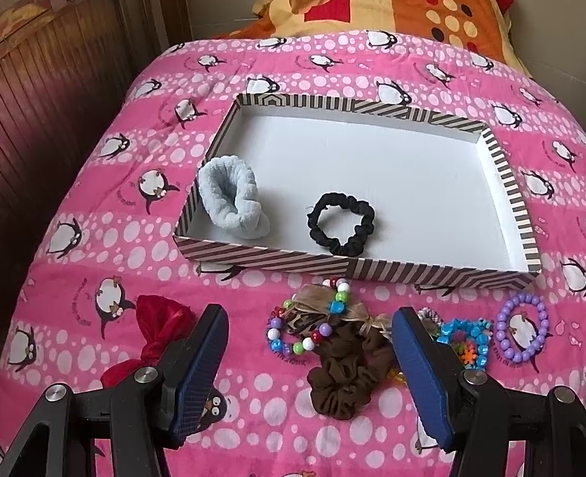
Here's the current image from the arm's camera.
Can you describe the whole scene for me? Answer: A shallow white tray with striped sides sits on pink fabric printed with penguins and dots, holding a pale fluffy scrunchie and a black one. In front of it are a red bow, brown scrunchies and several beaded bracelets. The dark fingers of two grippers reach in from the bottom of the picture.
What depth would a depth sensor at the camera report for the pale blue terry scrunchie @ [233, 201] in inches? Answer: About 11.7 in from the camera.
How far does the camera sit from the point at [527, 112] in inches? Answer: Its depth is about 16.3 in.
Where along the depth axis is the striped-sided box lid @ [355, 267], counting from the camera in inches? Answer: That's 10.1 in.
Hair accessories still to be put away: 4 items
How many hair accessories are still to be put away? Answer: There are 4 items still to be put away.
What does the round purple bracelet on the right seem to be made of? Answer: Purple beads, probably plastic
Would you say the brown scrunchie @ [347, 376] is behind the black scrunchie @ [342, 224], depth-wise, from the camera's view? Answer: no
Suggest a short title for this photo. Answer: Sorting Hair Ties and Bracelets
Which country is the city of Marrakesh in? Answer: Marrakesh is in Morocco.
